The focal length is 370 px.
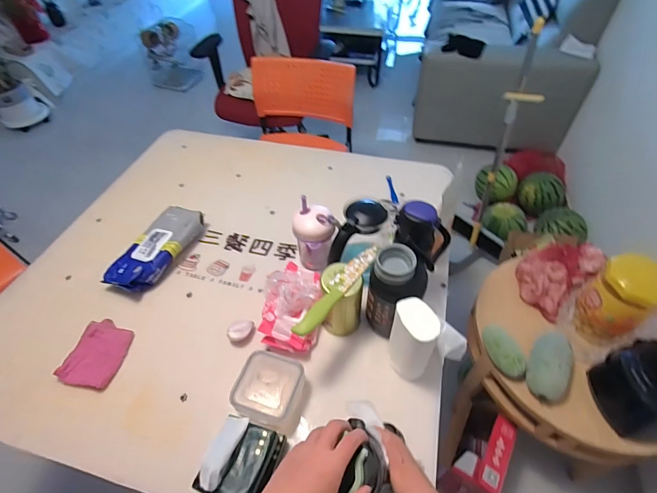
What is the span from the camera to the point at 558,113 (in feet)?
6.455

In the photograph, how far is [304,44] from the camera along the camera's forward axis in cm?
185.8

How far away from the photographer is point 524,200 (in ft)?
6.297

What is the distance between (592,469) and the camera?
1.222 metres

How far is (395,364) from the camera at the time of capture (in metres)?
0.724

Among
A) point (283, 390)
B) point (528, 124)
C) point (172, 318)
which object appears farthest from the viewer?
point (528, 124)

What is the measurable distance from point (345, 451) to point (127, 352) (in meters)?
0.556

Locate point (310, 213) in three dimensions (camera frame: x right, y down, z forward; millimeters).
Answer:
(-40, -72, 809)

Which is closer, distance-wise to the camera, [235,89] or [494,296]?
[494,296]

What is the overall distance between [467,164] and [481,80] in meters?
0.430

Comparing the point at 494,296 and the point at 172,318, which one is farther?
the point at 494,296

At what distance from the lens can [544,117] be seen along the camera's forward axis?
198.8 centimetres

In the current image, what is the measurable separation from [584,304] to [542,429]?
0.355 meters

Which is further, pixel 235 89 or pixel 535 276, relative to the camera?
pixel 235 89

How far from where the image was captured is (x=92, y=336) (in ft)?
2.493

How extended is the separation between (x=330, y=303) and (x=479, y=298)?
2.314ft

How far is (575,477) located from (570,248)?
0.772 metres

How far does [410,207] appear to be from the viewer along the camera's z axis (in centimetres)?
70.8

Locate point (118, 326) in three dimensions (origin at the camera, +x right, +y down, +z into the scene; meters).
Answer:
(-0.458, 0.175, 0.803)

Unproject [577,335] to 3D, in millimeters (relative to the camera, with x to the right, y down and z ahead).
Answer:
(729, 260, 1078)

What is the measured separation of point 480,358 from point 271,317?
0.692 m

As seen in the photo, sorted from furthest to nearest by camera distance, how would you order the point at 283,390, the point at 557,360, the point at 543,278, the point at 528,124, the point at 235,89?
1. the point at 528,124
2. the point at 235,89
3. the point at 543,278
4. the point at 557,360
5. the point at 283,390

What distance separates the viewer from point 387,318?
0.706 metres
